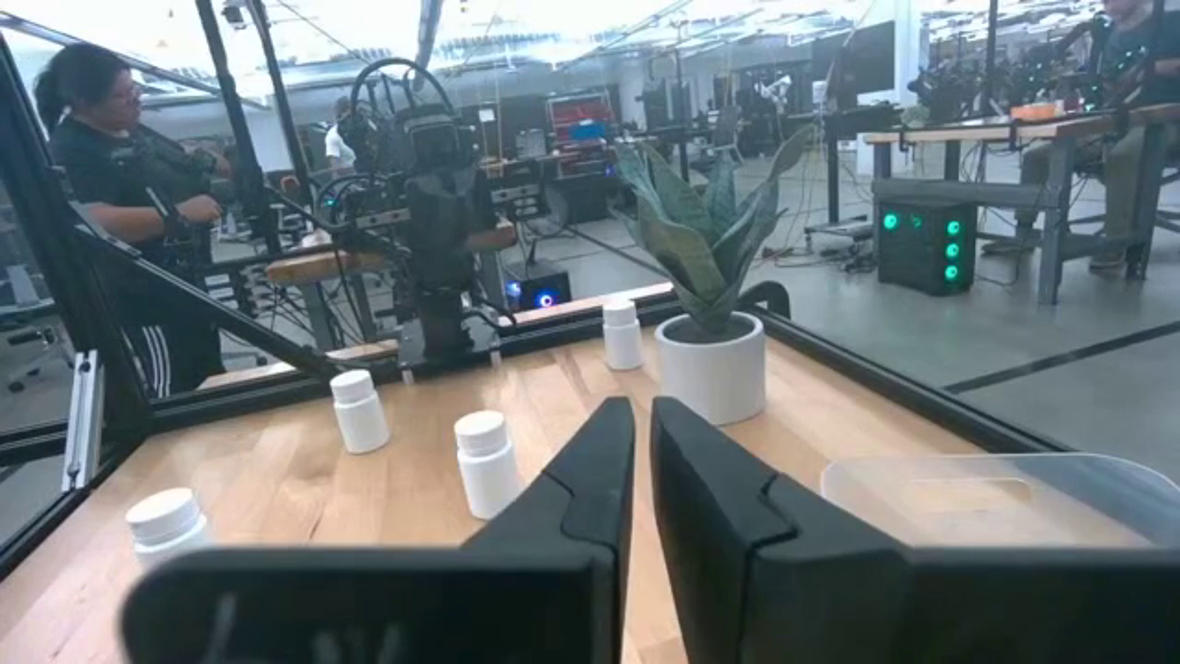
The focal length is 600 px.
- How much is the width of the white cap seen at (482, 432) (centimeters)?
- That'd be about 3.5 cm.
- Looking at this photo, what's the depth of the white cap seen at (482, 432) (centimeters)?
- Somewhere near 41.1 cm.
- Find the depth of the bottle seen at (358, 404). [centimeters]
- Its depth is about 53.9 cm.
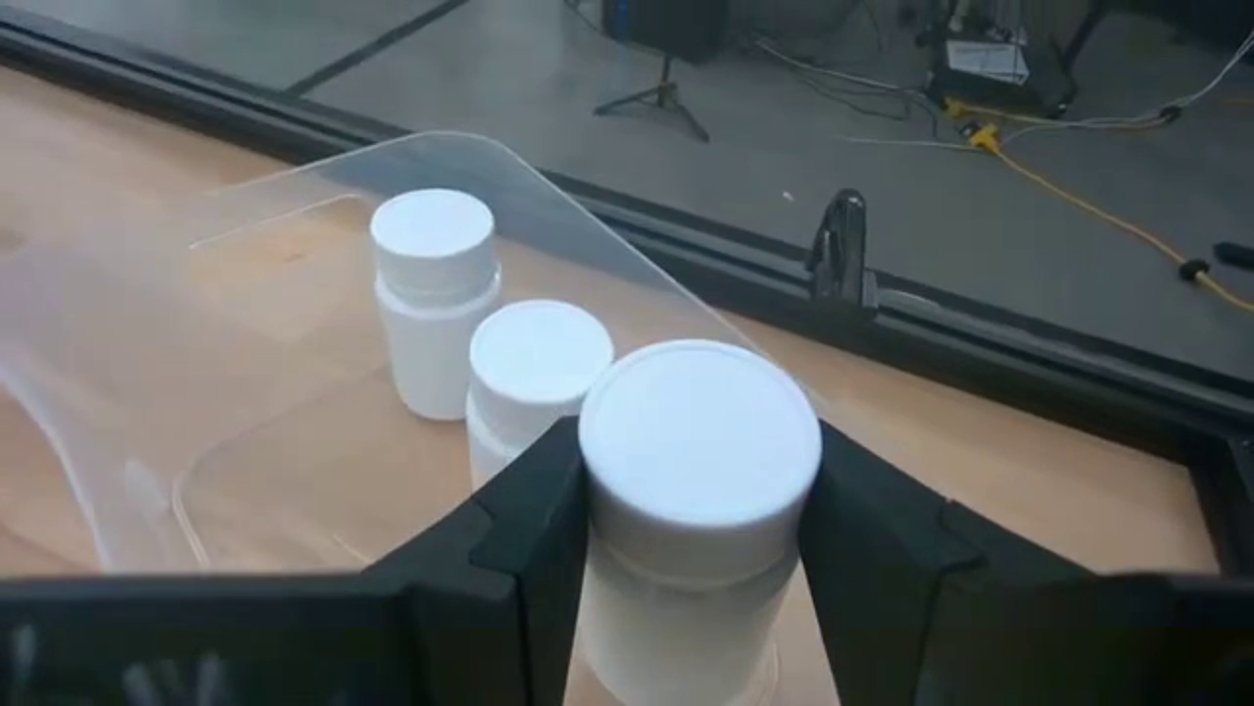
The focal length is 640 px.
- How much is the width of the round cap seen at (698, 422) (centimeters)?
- That'd be about 3.2 cm.
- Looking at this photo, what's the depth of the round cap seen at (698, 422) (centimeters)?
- Somewhere near 9.3 cm.
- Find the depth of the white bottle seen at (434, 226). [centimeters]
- Its depth is about 18.5 cm.
